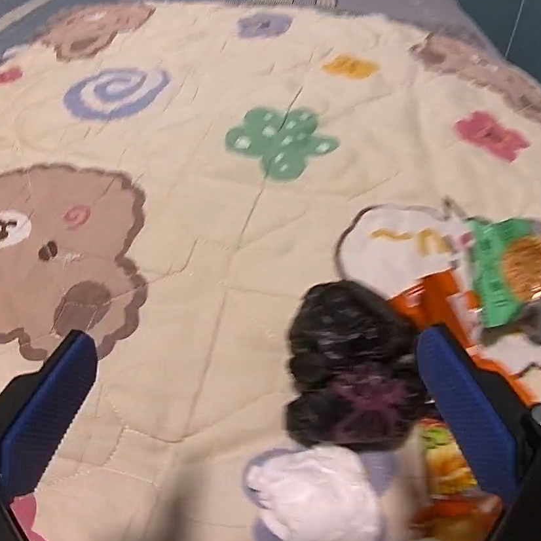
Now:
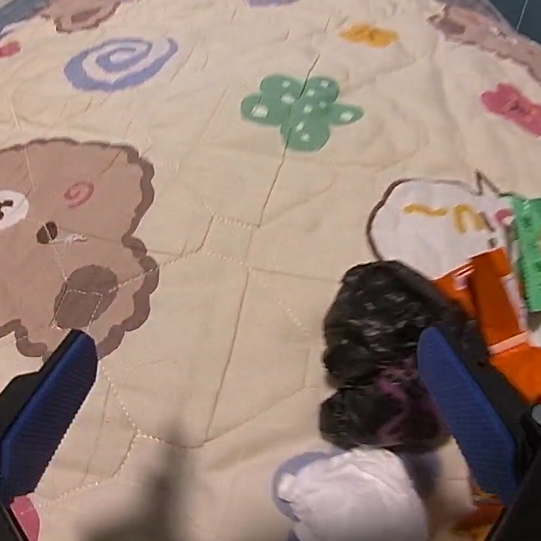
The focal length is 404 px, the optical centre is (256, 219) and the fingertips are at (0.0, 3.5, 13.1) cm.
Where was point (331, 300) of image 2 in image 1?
[294, 314]
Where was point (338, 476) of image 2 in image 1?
[299, 468]
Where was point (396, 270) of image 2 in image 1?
[352, 289]
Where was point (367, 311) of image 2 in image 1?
[323, 324]
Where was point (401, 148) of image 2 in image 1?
[374, 176]
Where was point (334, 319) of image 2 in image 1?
[296, 331]
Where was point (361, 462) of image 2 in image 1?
[321, 457]
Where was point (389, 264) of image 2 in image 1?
[347, 283]
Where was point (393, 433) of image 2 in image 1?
[347, 431]
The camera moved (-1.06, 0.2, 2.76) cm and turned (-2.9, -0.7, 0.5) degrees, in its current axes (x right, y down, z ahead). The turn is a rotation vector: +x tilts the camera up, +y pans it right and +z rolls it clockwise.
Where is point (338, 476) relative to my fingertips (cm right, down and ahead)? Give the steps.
In image 1: (299, 468)
Lens distortion: too large to triangulate
Depth by eye ≈ 13.6 cm
Right of the camera ≈ 3.3 cm
Down from the camera ≈ 10.3 cm
Offset = (right, down, depth) − fingertips = (3.3, 10.3, 13.6) − (0.0, 3.5, 13.1) = (3.3, 6.8, 0.5) cm
Between the fingers? no
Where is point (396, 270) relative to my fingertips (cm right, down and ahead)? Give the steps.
In image 1: (352, 289)
Lens distortion: too large to triangulate
Depth by eye ≈ 16.8 cm
Right of the camera ≈ 6.1 cm
Down from the camera ≈ 2.2 cm
Offset = (right, down, depth) − fingertips = (6.1, 2.2, 16.8) − (0.0, 3.5, 13.1) = (6.1, -1.3, 3.7) cm
Between the fingers? no
